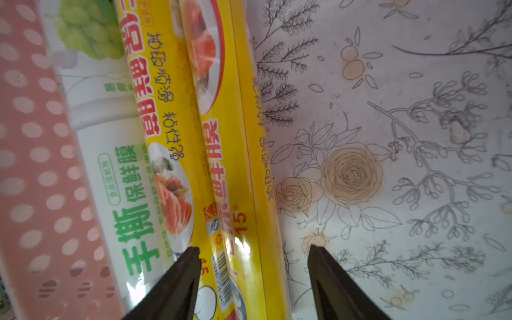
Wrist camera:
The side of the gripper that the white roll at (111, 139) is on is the left.
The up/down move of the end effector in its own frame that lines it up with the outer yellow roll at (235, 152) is 4.5 centimeters up.
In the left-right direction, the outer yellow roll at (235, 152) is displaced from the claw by 1.0 centimeters to the left.
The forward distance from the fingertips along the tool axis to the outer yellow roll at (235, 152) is 2.9 centimeters.
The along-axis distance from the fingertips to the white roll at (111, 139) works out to 4.4 centimeters.
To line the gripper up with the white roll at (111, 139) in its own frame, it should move 9.1 centimeters to the left and 4.7 centimeters up.
